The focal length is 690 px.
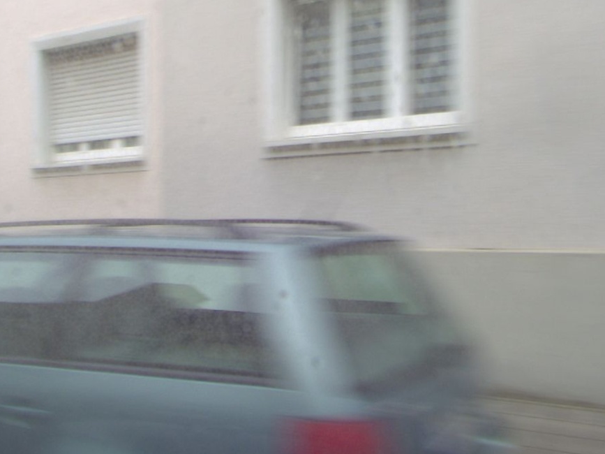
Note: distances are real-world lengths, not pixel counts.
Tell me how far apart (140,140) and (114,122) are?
0.41 m

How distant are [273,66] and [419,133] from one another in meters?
1.49

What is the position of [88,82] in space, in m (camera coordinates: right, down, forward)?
(-2.65, -1.71, 8.29)

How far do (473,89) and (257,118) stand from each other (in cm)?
200

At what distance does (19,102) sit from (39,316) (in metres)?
6.34

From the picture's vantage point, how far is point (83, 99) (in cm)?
833

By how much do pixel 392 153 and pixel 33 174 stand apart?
4938 millimetres

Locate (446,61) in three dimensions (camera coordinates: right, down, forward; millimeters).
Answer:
(1228, -1373, 6019)

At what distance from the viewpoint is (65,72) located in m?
8.46

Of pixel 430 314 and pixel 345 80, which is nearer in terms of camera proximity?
pixel 430 314

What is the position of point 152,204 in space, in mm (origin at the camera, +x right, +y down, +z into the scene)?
(-1694, -241, 7567)

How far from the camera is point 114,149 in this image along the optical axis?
8.12 meters

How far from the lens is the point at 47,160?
8506 millimetres

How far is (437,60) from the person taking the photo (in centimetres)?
603

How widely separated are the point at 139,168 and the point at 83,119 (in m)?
1.25

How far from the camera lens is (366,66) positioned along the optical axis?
625cm

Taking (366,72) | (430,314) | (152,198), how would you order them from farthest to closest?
(152,198) > (366,72) > (430,314)

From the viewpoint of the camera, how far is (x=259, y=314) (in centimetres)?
322

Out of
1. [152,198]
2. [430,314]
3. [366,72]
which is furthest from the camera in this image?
[152,198]

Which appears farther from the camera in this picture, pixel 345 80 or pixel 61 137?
pixel 61 137

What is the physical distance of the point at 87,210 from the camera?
8.02 metres

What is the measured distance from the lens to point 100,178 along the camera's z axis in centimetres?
794

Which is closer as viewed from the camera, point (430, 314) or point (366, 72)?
point (430, 314)
